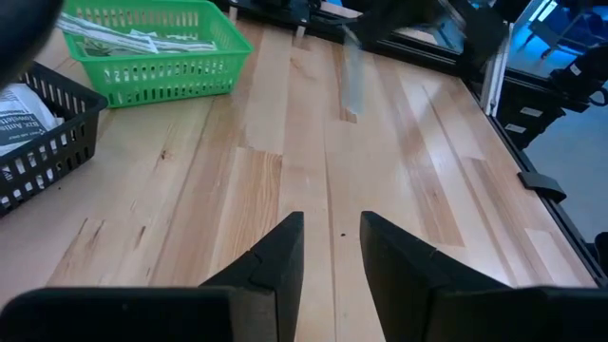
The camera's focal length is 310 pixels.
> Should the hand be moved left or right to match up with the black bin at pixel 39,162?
left
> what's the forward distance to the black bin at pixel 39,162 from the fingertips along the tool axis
0.084 m
